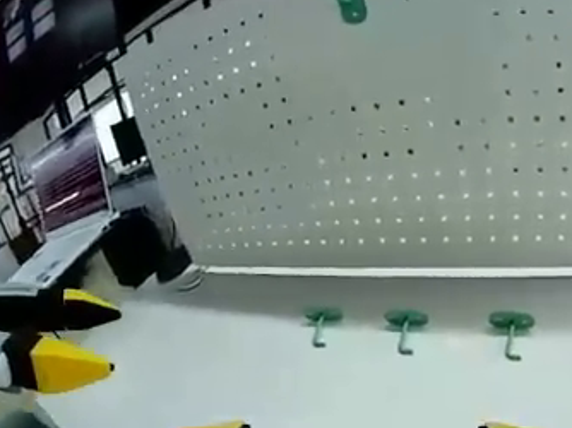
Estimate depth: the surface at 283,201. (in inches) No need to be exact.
~18 in
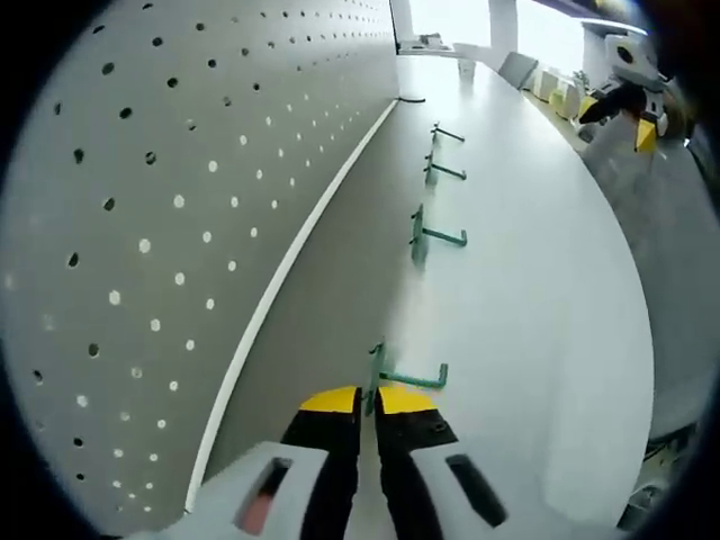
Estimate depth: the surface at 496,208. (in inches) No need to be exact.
~7 in
